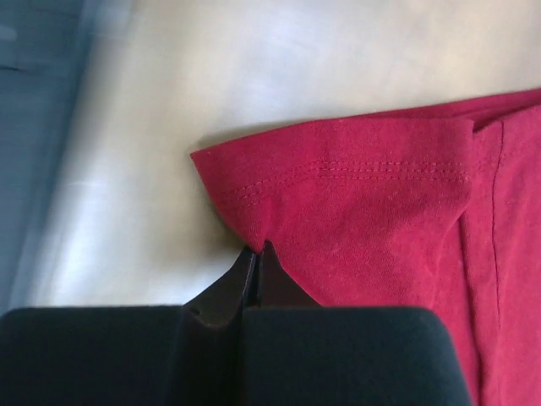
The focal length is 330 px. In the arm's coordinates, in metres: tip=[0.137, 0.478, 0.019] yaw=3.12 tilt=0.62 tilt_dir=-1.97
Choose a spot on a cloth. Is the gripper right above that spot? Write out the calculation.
Cloth: pixel (402, 207)
Where the gripper would land: (257, 245)
Offset right in the image ≈ 0.066 m
Offset up in the image ≈ 0.016 m
Image right, in the arm's axes = (cos(yaw), sin(yaw)) = (cos(3.12), sin(3.12)) = (-1.000, 0.022)
Image up, in the arm's axes = (-sin(yaw), cos(yaw)) = (-0.022, -1.000)
Move = offset right · image right + offset up · image up = 0.066 · (-1.000, 0.022) + 0.016 · (-0.022, -1.000) = (-0.066, -0.015) m
New position = tip + move = (0.137, 0.478) + (-0.066, -0.015) = (0.071, 0.463) m
Length of the move = √((-0.066)² + (-0.015)²) = 0.068 m
Lined up (within 0.02 m)? 0.068 ≥ 0.02, so no
